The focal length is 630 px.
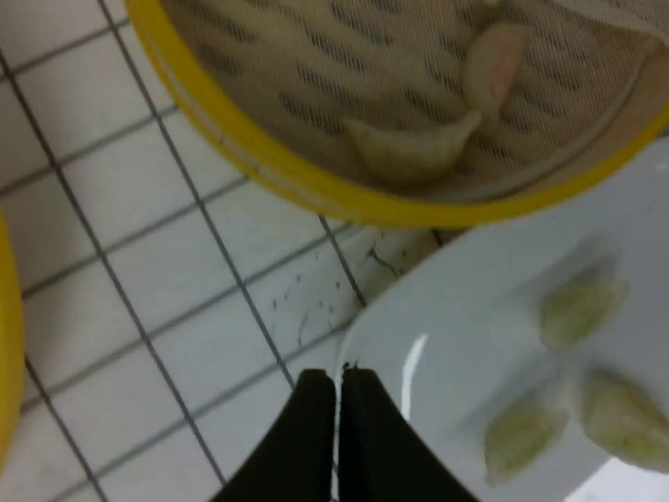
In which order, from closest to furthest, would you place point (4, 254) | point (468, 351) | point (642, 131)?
point (4, 254), point (642, 131), point (468, 351)

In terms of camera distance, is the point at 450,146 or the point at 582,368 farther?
the point at 582,368

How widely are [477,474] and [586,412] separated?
62 millimetres

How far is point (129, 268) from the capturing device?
27.3 centimetres

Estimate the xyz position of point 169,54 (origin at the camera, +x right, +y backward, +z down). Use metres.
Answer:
(-0.055, -0.212, -0.066)

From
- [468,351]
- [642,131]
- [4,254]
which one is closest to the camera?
[4,254]

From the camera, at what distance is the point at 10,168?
26.2 cm

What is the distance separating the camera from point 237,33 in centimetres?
25.2

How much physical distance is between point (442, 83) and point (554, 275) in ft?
0.36

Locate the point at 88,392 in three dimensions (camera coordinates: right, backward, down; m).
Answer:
(-0.106, -0.269, 0.061)

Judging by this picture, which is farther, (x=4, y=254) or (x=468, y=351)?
(x=468, y=351)

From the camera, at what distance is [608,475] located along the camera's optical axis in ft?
1.05

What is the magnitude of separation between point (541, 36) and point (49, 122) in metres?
0.22

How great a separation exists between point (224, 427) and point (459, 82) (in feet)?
0.61

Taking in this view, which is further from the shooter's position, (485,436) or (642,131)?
(485,436)

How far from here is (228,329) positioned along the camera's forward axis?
28.2 centimetres

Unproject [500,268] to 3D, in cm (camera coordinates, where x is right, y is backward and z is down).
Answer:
(7.8, -29.8, 0.8)

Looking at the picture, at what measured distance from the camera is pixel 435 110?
0.27 m

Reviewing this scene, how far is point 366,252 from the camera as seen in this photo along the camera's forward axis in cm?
29.5

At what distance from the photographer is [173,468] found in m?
0.28

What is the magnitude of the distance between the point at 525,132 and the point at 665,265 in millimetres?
118

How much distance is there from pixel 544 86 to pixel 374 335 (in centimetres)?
13.4

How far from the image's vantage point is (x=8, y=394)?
0.21m
